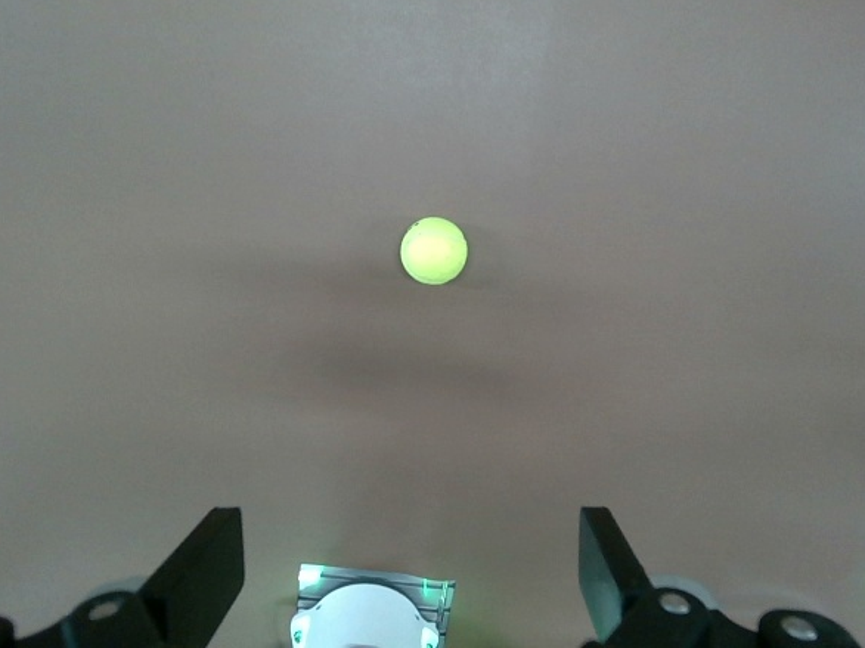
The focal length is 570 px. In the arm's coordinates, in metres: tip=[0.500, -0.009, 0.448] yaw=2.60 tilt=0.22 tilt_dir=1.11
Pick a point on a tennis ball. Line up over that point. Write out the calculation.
Tennis ball: at (433, 242)
Going straight down, the gripper lands at: (428, 238)
Gap right in the image: about 0.004 m
Gap up in the image: about -0.003 m
Image right, in the arm's axes = (cos(yaw), sin(yaw)) = (cos(2.60), sin(2.60)) = (-0.857, 0.516)
Image up, in the arm's axes = (-sin(yaw), cos(yaw)) = (-0.516, -0.857)
Move = gap right * image right + gap up * image up = 0.004 * (-0.857, 0.516) + (-0.003) * (-0.516, -0.857) = (-0.002, 0.005) m
Target = tip + move = (0.500, -0.009) + (-0.002, 0.005) = (0.498, -0.004) m
Distance to move = sqrt((-0.002)^2 + 0.005^2) = 0.005 m
Lined up to begin with (within 0.02 m)? 0.005 < 0.02, so yes
